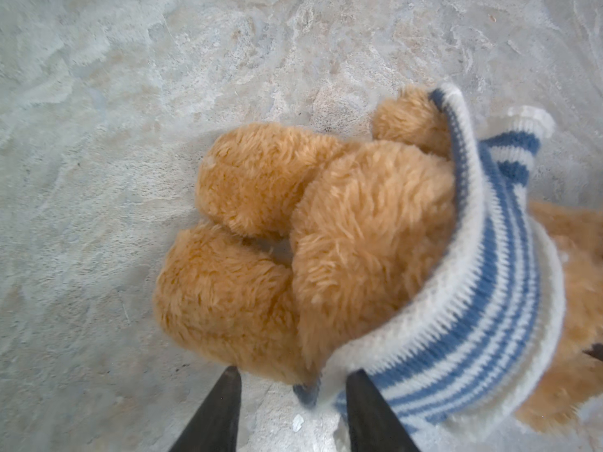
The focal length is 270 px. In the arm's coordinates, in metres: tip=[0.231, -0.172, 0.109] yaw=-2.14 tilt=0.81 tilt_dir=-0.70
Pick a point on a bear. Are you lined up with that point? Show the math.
Bear: pixel (360, 223)
Going straight down, the gripper lands at: (269, 353)
Gap right in the picture: about 0.023 m
Gap up in the picture: about 0.049 m
Picture right, in the arm's axes = (cos(yaw), sin(yaw)) = (cos(-2.14), sin(-2.14)) = (-0.539, -0.842)
Picture up, in the arm's axes = (-sin(yaw), cos(yaw)) = (0.842, -0.539)
Move = gap right * picture right + gap up * picture up = 0.023 * (-0.539, -0.842) + 0.049 * (0.842, -0.539) = (0.029, -0.046) m
Target = tip + move = (0.231, -0.172) + (0.029, -0.046) = (0.260, -0.218) m
Length of the move = sqrt(0.029^2 + (-0.046)^2) = 0.054 m
Lined up (within 0.02 m)? 0.054 >= 0.02, so no
